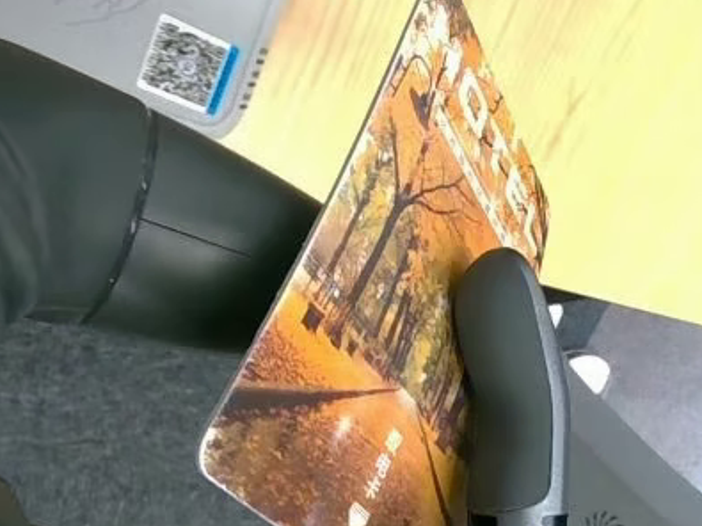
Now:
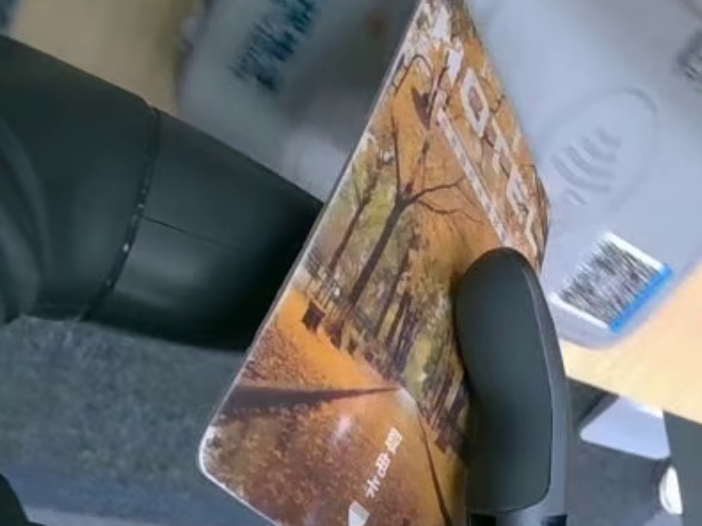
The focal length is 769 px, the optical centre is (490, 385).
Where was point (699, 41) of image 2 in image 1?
out of view
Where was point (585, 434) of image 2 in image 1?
hidden
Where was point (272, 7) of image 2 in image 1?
out of view
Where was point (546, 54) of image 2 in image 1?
out of view
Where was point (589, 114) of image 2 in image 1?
out of view
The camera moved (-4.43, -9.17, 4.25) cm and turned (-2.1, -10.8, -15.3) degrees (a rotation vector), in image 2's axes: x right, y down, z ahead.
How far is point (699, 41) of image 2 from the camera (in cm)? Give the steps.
In image 1: out of view, so can't triangulate
Estimated depth ≈ 14.6 cm
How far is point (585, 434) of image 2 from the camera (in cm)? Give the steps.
In image 1: hidden, so can't triangulate
Estimated depth ≈ 150.9 cm
